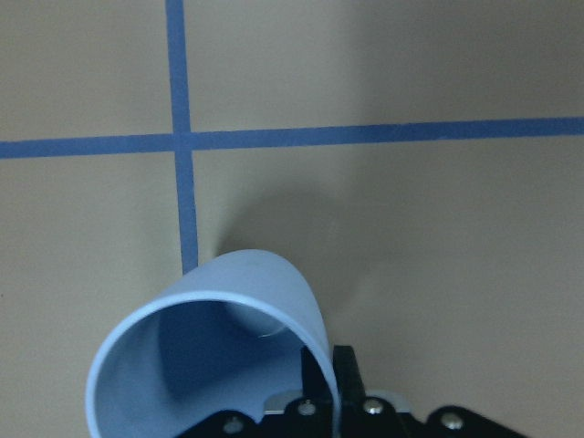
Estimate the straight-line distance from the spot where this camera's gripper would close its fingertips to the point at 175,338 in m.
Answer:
0.076

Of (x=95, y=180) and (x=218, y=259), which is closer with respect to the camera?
(x=218, y=259)

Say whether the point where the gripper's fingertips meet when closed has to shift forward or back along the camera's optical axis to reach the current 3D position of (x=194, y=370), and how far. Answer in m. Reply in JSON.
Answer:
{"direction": "forward", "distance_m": 0.036}

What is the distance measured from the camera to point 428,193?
237 millimetres

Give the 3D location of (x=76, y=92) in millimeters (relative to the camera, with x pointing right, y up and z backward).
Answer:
(-122, 72, -236)

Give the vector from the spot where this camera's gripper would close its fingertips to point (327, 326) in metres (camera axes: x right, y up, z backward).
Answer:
(0.007, -0.004, -0.087)

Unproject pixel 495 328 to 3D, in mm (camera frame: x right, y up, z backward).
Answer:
(117, -63, -245)

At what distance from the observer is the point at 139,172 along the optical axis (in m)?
0.240

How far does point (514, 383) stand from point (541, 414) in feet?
0.086

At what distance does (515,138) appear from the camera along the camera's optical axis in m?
0.233

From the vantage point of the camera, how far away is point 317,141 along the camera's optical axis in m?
0.236

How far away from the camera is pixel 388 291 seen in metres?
0.244

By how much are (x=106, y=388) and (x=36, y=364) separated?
14.7 cm

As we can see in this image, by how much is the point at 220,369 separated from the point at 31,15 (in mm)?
217

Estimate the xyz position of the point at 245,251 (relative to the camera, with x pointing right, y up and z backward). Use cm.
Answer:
(-2.7, -1.7, -23.1)

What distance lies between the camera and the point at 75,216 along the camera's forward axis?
0.244 metres

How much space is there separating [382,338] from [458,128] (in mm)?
127

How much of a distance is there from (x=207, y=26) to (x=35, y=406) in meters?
0.248

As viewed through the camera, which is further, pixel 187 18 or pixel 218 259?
pixel 187 18

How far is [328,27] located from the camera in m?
0.229

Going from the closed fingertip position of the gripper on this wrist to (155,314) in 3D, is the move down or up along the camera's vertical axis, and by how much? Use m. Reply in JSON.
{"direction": "up", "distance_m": 0.019}

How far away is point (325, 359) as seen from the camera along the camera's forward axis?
131 mm

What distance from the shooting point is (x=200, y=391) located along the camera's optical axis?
0.615 ft

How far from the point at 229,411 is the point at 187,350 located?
99 mm
